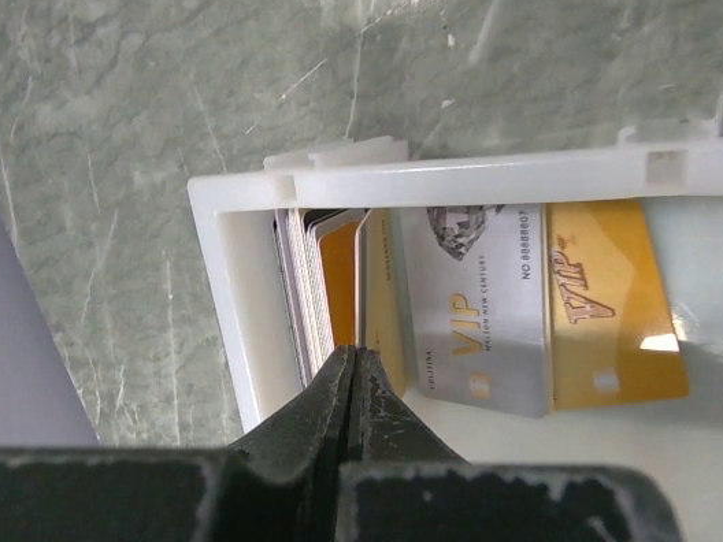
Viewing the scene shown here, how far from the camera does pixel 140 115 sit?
10.43 inches

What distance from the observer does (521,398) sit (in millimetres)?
212

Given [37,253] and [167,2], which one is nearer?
[167,2]

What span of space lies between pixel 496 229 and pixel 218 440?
0.714ft

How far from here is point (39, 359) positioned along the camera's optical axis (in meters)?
0.37

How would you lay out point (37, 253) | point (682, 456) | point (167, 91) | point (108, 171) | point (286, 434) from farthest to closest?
point (37, 253) → point (108, 171) → point (167, 91) → point (682, 456) → point (286, 434)

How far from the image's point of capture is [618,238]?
17.6 cm

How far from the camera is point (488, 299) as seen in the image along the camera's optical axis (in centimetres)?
20.2

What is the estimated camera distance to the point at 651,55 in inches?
6.40

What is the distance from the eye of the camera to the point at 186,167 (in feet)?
0.86

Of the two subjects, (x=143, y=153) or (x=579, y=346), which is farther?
(x=143, y=153)

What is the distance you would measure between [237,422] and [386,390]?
22.3cm

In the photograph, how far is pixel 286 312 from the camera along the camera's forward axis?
176mm

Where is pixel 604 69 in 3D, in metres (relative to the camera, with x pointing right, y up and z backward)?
(0.077, 0.064, -0.169)

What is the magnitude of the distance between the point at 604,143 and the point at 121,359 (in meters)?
0.30

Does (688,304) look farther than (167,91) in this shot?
No

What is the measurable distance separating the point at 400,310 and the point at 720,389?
0.398 feet

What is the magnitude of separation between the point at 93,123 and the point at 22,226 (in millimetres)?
104

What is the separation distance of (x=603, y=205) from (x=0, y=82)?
0.32 meters

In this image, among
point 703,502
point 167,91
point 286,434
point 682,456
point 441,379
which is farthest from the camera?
point 167,91

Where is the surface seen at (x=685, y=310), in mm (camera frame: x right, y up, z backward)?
(112, -13, -180)

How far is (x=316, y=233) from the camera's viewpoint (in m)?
0.16

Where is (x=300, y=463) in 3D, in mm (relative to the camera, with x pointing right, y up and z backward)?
(-8, -26, -71)
